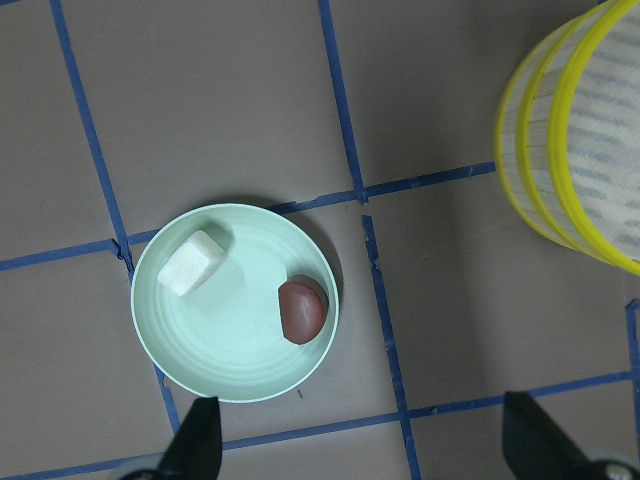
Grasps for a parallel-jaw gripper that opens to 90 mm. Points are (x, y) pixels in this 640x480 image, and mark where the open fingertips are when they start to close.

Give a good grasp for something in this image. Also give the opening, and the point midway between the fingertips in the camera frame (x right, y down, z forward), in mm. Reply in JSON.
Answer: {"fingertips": [[173, 241], [221, 280]], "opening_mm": 59, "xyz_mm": [-121, 18, 447]}

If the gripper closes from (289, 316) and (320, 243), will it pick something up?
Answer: No

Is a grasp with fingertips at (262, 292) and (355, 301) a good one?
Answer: Yes

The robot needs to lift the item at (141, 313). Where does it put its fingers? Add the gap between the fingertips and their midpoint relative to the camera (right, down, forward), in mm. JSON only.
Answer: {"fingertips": [[264, 304], [351, 325]], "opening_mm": 86, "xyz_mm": [-14, 71, 450]}

